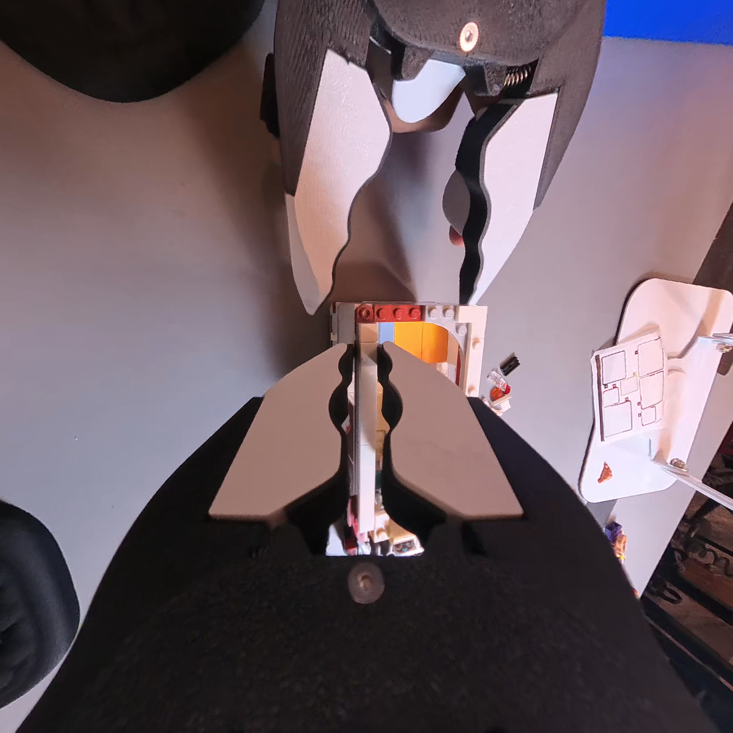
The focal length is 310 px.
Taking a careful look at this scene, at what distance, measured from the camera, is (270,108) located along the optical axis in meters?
0.150

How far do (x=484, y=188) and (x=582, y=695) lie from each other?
145 mm

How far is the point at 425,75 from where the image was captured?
0.114 metres

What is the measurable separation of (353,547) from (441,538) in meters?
0.147

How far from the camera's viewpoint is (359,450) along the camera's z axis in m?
0.150

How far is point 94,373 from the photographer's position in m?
0.161

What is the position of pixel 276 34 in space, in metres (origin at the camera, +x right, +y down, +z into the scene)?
(-0.025, -0.091, 0.085)

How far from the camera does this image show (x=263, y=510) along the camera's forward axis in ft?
0.210

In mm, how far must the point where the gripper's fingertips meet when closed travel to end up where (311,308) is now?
33

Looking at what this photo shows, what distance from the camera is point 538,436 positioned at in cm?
27.9

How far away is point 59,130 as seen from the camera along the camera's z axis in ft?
0.448

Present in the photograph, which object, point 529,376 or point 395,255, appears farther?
point 529,376

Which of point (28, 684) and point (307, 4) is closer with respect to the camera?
point (307, 4)

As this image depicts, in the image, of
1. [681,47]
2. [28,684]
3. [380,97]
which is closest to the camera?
[380,97]

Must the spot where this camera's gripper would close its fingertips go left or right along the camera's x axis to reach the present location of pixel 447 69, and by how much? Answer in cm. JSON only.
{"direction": "right", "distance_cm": 3.1}

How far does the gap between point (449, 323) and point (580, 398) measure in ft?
0.708

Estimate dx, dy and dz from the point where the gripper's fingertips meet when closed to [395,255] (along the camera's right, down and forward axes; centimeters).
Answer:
(1.9, -6.3, 5.5)

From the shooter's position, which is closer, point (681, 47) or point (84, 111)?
point (84, 111)

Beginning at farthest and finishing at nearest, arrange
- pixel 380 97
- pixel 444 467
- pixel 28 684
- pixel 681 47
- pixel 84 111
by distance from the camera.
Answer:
pixel 681 47
pixel 28 684
pixel 84 111
pixel 380 97
pixel 444 467

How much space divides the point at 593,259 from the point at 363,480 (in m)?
0.258

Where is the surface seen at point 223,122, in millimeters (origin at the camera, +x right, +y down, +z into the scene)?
(-72, -123, 155)

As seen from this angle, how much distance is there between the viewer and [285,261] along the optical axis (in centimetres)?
17.9

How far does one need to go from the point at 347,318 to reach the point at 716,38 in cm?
36.0

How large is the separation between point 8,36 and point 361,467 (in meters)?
0.226

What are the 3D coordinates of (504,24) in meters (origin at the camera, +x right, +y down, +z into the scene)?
(0.041, -0.101, 0.090)

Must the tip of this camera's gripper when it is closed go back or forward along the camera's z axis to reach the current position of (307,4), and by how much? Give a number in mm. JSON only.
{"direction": "back", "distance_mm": 62}

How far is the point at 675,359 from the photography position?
30.5 cm
